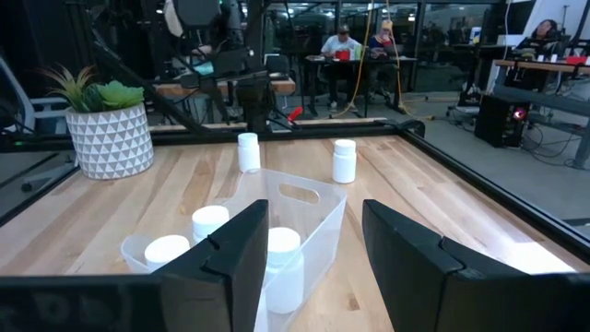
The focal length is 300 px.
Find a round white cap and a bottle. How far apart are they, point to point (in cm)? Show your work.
Round white cap: at (212, 216), depth ≈ 29.6 cm
Bottle: at (345, 147), depth ≈ 50.8 cm
Difference across the image ≈ 18.7 cm
Depth difference = 50.8 - 29.6 = 21.2 cm
Distance = sqrt(difference across the image^2 + depth difference^2) = sqrt(18.7^2 + 21.2^2) = 28.3 cm
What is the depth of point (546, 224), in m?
0.390
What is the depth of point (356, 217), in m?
0.429
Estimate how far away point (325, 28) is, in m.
3.819
